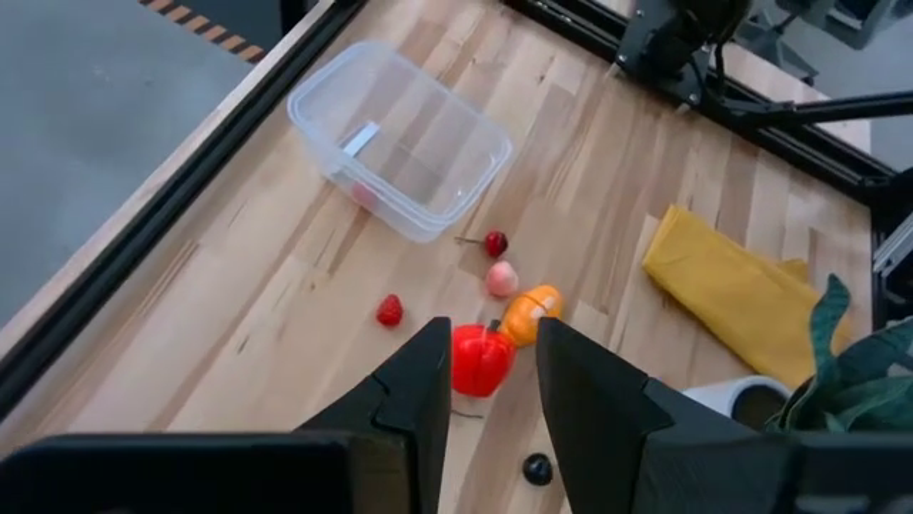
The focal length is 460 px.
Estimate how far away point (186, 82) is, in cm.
141.9
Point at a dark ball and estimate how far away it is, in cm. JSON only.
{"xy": [537, 464], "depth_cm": 37.8}
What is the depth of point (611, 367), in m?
0.078
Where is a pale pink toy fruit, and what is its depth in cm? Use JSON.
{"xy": [502, 280], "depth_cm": 42.9}
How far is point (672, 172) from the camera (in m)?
0.571
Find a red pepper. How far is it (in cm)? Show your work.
Pixel: (482, 347)
Edges: (483, 326), (483, 396)
Size in the image = 396 - 326 = 70 px
Physical size ~ 5.7 cm
Distance from the camera = focal length * physical size / size in the image = 460 * 5.7 / 70 = 37.5 cm
